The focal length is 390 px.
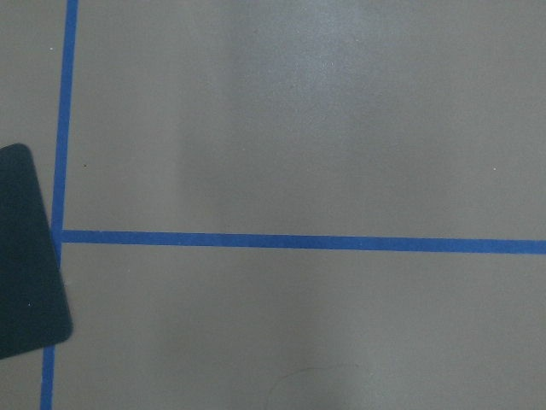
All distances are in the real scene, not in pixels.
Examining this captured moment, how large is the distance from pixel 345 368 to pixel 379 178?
0.144m

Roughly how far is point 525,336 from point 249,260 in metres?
0.208

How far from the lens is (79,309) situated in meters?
0.310

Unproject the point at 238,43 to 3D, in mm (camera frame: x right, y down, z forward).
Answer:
(-28, -128, 315)

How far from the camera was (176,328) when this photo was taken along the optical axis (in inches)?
11.93

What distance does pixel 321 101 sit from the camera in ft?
1.004

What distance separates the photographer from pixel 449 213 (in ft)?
0.961

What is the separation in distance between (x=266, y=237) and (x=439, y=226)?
130 millimetres

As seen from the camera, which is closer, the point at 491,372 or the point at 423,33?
the point at 491,372

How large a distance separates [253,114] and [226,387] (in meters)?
0.210

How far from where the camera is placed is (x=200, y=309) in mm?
302

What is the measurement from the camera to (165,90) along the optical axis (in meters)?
0.316

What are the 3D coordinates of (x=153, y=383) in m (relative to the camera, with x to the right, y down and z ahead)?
(-0.092, 0.138, 0.301)

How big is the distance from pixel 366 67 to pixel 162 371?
0.282m

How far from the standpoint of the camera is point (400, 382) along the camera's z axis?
0.944 ft

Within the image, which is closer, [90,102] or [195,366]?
[195,366]

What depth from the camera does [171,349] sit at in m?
0.302

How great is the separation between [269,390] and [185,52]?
27.1 cm

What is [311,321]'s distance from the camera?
296 mm

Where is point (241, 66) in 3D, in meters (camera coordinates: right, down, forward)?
(-0.025, -0.109, 0.313)

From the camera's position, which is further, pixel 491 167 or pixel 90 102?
pixel 90 102
